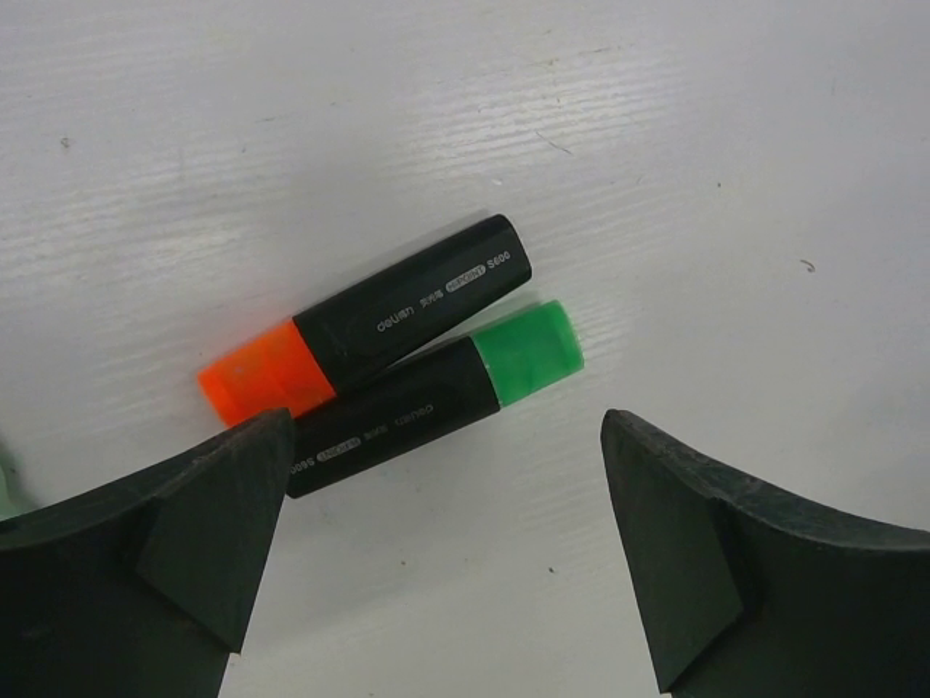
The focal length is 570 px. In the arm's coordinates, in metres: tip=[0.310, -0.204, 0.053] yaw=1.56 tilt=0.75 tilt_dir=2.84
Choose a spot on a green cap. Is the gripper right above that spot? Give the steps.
Green cap: pixel (531, 349)
Spot straight below the gripper: (426, 393)
Gap right in the picture ≈ 0.035 m
Gap up in the picture ≈ 0.012 m
Picture right, in the arm's axes = (cos(yaw), sin(yaw)) = (cos(1.56), sin(1.56)) = (0.011, 1.000)
Picture up, in the arm's axes = (-sin(yaw), cos(yaw)) = (-1.000, 0.011)
Move = gap right * picture right + gap up * picture up = 0.035 * (0.011, 1.000) + 0.012 * (-1.000, 0.011) = (-0.012, 0.035) m
New position = tip + move = (0.310, -0.204) + (-0.012, 0.035) = (0.298, -0.169) m
Length of the move = sqrt((-0.012)^2 + 0.035^2) = 0.037 m
Lined up (within 0.02 m)? 0.037 >= 0.02, so no
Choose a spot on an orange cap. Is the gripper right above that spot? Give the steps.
Orange cap: pixel (272, 371)
Spot straight below the gripper: (426, 393)
Gap right in the picture ≈ -0.044 m
Gap up in the picture ≈ 0.010 m
Picture right, in the arm's axes = (cos(yaw), sin(yaw)) = (cos(1.56), sin(1.56)) = (0.011, 1.000)
Picture up, in the arm's axes = (-sin(yaw), cos(yaw)) = (-1.000, 0.011)
Move = gap right * picture right + gap up * picture up = -0.044 * (0.011, 1.000) + 0.010 * (-1.000, 0.011) = (-0.010, -0.044) m
New position = tip + move = (0.310, -0.204) + (-0.010, -0.044) = (0.300, -0.248) m
Length of the move = sqrt((-0.010)^2 + (-0.044)^2) = 0.045 m
Lined up (within 0.02 m)? 0.045 >= 0.02, so no
